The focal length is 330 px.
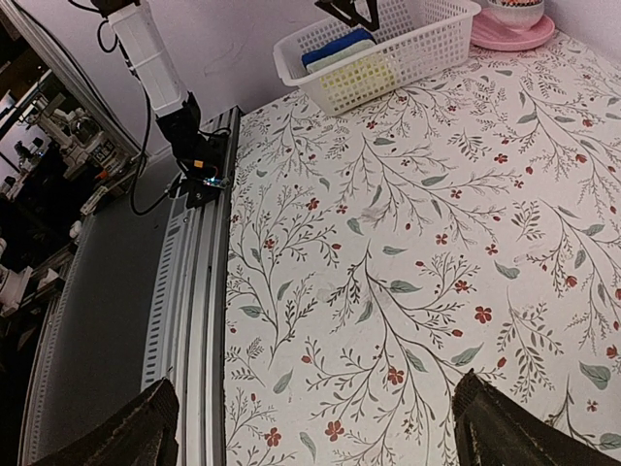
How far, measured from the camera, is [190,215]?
54.4cm

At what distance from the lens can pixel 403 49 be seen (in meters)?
0.436

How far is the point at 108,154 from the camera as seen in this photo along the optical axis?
2.650ft

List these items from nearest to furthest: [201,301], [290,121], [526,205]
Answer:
[526,205], [201,301], [290,121]

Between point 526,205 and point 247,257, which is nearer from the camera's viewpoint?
point 526,205

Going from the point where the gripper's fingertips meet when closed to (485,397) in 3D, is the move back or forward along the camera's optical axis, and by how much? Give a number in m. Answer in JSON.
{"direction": "back", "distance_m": 0.020}

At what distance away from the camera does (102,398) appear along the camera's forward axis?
1.268 feet

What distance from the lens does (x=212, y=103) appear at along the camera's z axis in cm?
73.5

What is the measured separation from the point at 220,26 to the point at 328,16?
23.1 cm

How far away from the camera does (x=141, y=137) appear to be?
79.0 centimetres

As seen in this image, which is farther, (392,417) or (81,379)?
(81,379)

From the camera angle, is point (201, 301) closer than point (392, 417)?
No

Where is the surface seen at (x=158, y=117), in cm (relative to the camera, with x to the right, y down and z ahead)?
(-25.3, -18.6, 48.5)

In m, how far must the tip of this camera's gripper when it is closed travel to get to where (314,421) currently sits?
0.215

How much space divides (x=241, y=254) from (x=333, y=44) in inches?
17.35

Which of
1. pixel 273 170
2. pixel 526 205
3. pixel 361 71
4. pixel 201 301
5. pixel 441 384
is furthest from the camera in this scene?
pixel 273 170

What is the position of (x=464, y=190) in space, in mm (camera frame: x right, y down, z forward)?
(173, -45, 347)

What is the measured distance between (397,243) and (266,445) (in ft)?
0.813

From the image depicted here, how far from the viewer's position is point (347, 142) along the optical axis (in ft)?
1.583

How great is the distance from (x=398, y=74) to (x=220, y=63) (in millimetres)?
410

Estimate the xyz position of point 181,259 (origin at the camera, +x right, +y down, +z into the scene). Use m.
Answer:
(-0.201, 0.045, 0.485)

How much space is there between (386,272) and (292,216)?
6.25 inches

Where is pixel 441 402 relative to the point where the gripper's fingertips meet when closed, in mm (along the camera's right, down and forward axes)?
(106, 90, 142)

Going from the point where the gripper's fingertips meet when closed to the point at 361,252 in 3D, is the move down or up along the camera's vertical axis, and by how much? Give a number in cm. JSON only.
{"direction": "up", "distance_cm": 2.8}

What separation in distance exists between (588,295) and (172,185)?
2.298 feet

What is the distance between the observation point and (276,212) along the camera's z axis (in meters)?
0.458

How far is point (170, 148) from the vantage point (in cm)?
76.8
